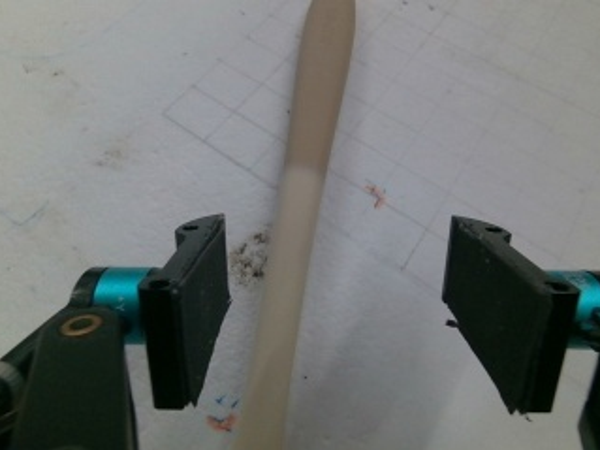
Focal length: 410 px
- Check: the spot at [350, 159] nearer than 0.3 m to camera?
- Yes.
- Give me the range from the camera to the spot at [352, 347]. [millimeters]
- 139 mm.
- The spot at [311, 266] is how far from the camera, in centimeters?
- 15.1 cm.
